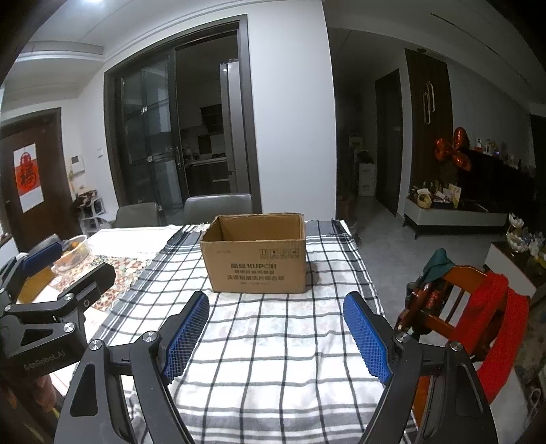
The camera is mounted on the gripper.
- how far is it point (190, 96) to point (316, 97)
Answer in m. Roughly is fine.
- 3.0 metres.
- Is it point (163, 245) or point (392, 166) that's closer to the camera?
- Point (163, 245).
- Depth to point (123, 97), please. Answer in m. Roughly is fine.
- 1.3 metres.
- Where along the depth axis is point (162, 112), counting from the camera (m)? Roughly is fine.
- 1.4 metres.
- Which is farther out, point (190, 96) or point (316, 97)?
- Point (190, 96).
